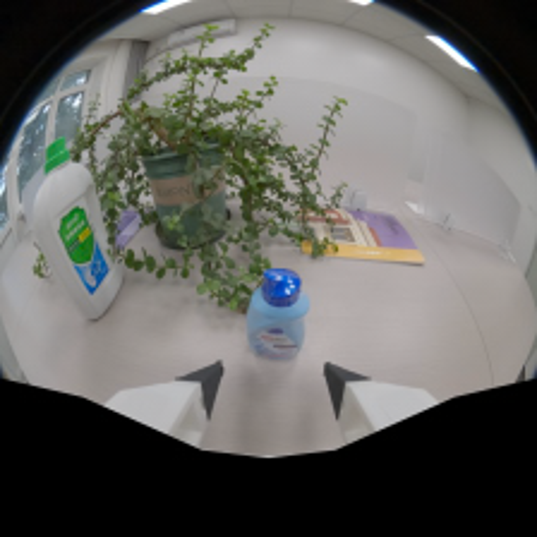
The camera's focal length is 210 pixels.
> The small blue bottle width? No need to be exact.
4 centimetres
> If you stretched a string from the booklet at pixel (356,233) straight to the bushy potted plant at pixel (197,149), how long would it be? No need to be exact.
32 centimetres
> Please identify which of the booklet and the small blue bottle is nearest the camera.
the small blue bottle
